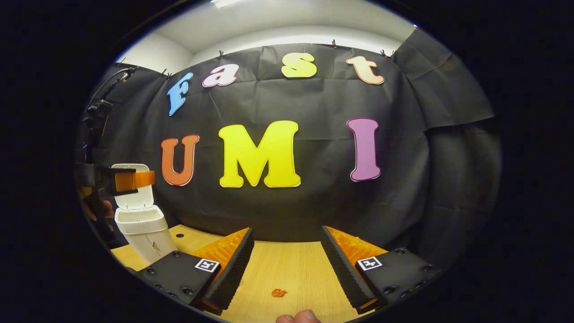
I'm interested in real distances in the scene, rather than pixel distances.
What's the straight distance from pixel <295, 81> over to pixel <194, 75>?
73.7 cm.

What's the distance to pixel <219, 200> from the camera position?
60.3 cm.

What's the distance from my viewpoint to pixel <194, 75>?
65.0 cm.

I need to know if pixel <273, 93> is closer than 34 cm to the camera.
No.

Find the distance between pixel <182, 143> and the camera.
62.4 cm.

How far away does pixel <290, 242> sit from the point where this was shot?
62.6 cm.

